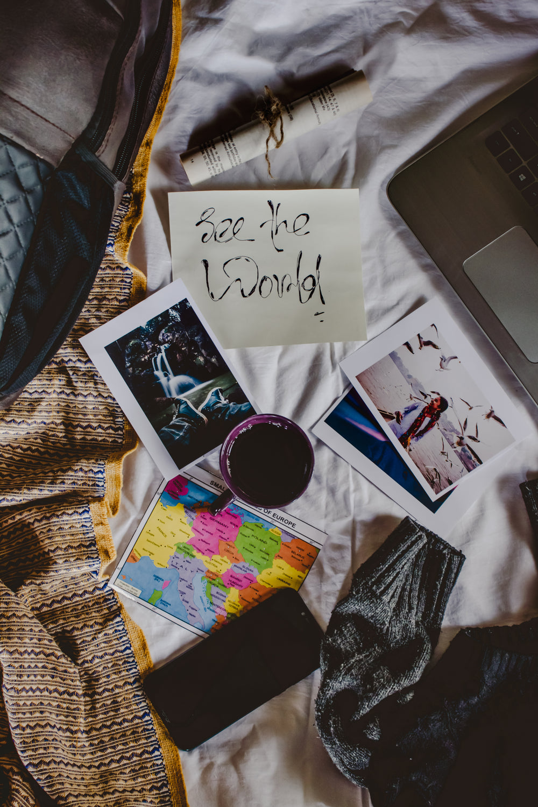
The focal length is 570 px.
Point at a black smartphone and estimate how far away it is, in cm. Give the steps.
Position in the image: (235, 669)
Endpoints: (163, 719), (311, 616)
Size in the image = sqrt((311 - 163)**2 + (719 - 616)**2) = 180 px
Actual size ~ 16.0 cm
Depth = focal length * actual size / size in the image = 570 * 16.0 / 180 = 50.7 cm
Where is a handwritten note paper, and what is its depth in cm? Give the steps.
Position in the image: (271, 263)
Endpoints: (170, 227), (362, 295)
Size in the image = sqrt((362 - 170)**2 + (295 - 227)**2) = 204 px
Actual size ~ 18.6 cm
Depth = focal length * actual size / size in the image = 570 * 18.6 / 204 = 52.0 cm
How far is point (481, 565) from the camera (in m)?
0.51
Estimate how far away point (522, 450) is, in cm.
51.9
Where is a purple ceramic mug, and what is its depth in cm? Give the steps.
Position in the image: (264, 462)
Endpoints: (209, 511), (302, 431)
Size in the image = sqrt((302 - 209)**2 + (511 - 431)**2) = 123 px
Actual size ~ 10.6 cm
Depth = focal length * actual size / size in the image = 570 * 10.6 / 123 = 49.1 cm
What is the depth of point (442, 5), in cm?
49.9
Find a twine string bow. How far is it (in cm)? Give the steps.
Position in the image: (271, 122)
Endpoints: (269, 87), (273, 177)
Size in the image = sqrt((273 - 269)**2 + (177 - 87)**2) = 90 px
Actual size ~ 7.8 cm
Depth = focal length * actual size / size in the image = 570 * 7.8 / 90 = 49.4 cm
